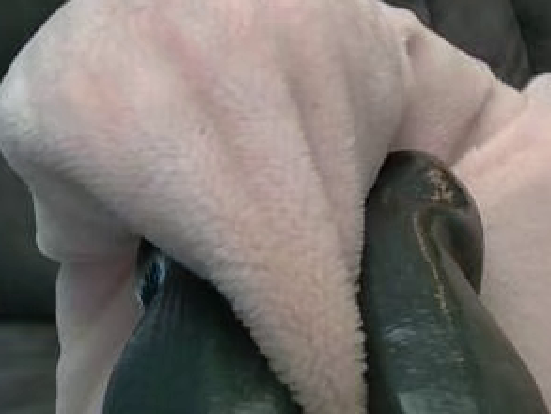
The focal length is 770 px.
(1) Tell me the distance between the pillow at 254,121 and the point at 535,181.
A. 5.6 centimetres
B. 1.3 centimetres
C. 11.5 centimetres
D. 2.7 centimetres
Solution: A. 5.6 centimetres
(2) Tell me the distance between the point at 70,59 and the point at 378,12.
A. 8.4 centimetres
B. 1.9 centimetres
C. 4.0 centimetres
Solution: C. 4.0 centimetres
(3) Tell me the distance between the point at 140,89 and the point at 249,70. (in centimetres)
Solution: 1.0 centimetres.
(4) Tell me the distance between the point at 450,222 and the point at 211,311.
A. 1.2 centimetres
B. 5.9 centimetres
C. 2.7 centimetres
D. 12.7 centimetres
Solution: C. 2.7 centimetres
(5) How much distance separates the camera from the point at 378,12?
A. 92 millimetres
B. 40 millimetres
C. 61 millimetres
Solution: A. 92 millimetres
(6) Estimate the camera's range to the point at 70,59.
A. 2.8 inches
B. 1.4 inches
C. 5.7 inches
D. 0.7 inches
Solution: A. 2.8 inches
